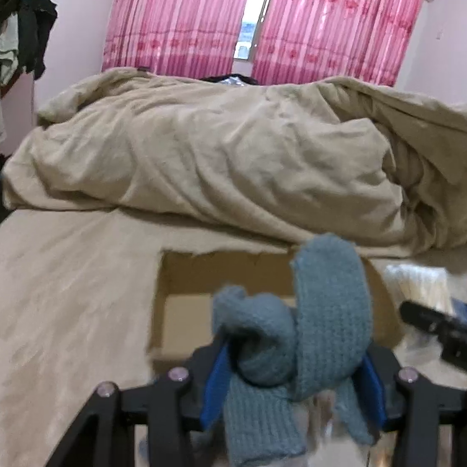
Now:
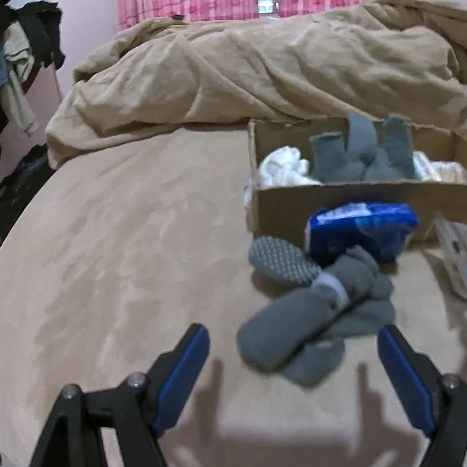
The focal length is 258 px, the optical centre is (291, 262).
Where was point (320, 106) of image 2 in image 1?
[240, 214]
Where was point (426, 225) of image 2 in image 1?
hidden
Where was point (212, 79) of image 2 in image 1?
[146, 170]
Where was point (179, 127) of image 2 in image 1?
[116, 207]
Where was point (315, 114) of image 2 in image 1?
[235, 220]
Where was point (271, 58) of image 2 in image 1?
[202, 155]
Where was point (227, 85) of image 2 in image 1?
[158, 180]
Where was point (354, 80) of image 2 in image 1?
[276, 189]
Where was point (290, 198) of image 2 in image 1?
[170, 362]
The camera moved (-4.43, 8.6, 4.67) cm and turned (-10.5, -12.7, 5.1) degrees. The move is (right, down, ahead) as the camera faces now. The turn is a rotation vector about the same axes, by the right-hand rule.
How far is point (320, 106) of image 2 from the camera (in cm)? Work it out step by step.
In image 1: (240, 214)
Lens distortion: too large to triangulate
Depth ≈ 32.1 cm
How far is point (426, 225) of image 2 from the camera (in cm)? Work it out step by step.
In image 1: hidden, so can't triangulate
Depth ≈ 18.6 cm
